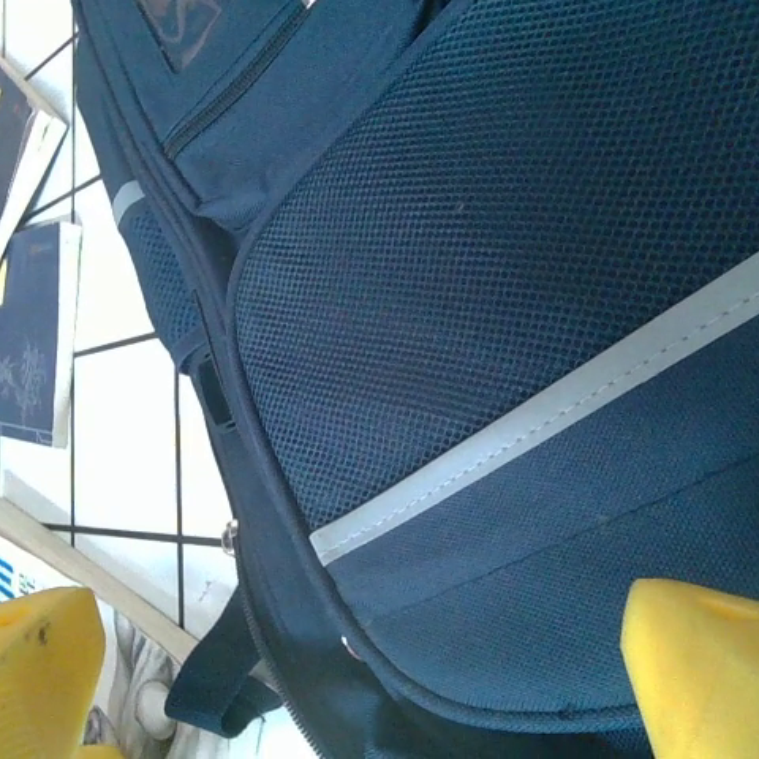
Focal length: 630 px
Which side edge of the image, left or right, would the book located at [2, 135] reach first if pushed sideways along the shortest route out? left
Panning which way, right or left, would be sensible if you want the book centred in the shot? left
